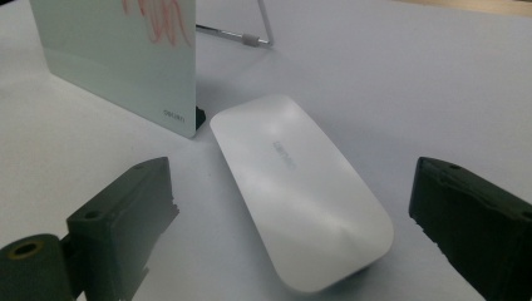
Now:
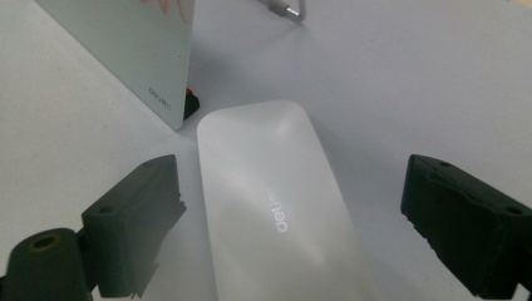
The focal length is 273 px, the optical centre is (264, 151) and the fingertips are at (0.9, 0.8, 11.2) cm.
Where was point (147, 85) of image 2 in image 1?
[161, 109]
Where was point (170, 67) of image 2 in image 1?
[180, 85]
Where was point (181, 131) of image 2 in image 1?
[195, 137]
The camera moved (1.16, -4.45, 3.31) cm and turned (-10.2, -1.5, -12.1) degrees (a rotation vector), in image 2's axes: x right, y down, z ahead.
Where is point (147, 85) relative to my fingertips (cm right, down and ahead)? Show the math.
In image 1: (161, 109)
Lens distortion: small
With the camera's turn undone = (161, 109) rotated by (10.2, 1.5, 12.1) degrees = (181, 37)
Shift in y = 37 - 85 = -48 px
Pixels from centre = 37 - 151 = -114 px
Depth = (focal length * move down - pixels from centre * move ahead) / shift = (273 * (-4.45) - (-114) * 3.31) / (-48) = (-1214.85 - (-377.34)) / (-48) = -837.51 / (-48) = 17.4 cm
Right of the camera = (x - centre x) * depth / focal length = (147 - 264) * 17.4 / 273 = -7.5 cm
Down from the camera = (y - centre y) * depth / focal length = (85 - 151) * 17.4 / 273 = -4.2 cm
Offset = (right, down, depth) - fingertips = (-7.5, -4.2, 17.4) - (0.9, 0.8, 11.2) = (-8.4, -5.0, 6.2) cm
If I closed now, would that point be between the fingertips? no
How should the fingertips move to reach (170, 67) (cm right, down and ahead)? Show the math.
In image 1: (180, 85)
Lens distortion: small
With the camera's turn undone = (180, 85) rotated by (10.2, 1.5, 12.1) degrees = (204, 15)
Shift in y = 15 - 67 = -52 px
Pixels from centre = 15 - 151 = -136 px
Depth = (focal length * move down - pixels from centre * move ahead) / shift = (273 * (-4.45) - (-136) * 3.31) / (-52) = (-1214.85 - (-450.16)) / (-52) = -764.69 / (-52) = 14.7 cm
Right of the camera = (x - centre x) * depth / focal length = (170 - 264) * 14.7 / 273 = -5.1 cm
Down from the camera = (y - centre y) * depth / focal length = (67 - 151) * 14.7 / 273 = -4.5 cm
Offset = (right, down, depth) - fingertips = (-5.1, -4.5, 14.7) - (0.9, 0.8, 11.2) = (-6.0, -5.3, 3.5) cm
If I closed now, would that point be between the fingertips? no
